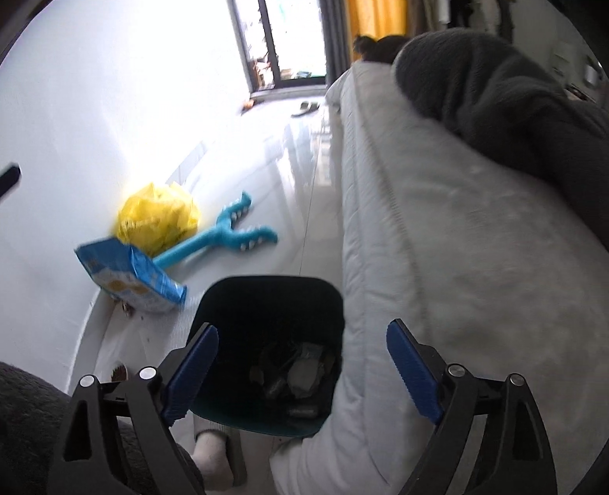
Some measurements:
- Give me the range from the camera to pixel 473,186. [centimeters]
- 19 cm
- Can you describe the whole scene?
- An open gripper with blue pads faces a narrow strip of shiny tiled floor between a white wall and a pale bed. A dark bin with some items inside stands on the floor, with a blue packet, a yellow plastic bag and a blue toothed toy beyond it. At the back there is a bright glass door or window with curtains, and a dark grey bundle of fabric lies on the bed.
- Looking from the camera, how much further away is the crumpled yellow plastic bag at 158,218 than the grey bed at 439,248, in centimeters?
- 59 cm
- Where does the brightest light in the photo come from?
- The window or glass door at the back.
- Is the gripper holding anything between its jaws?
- No, it's open and empty.
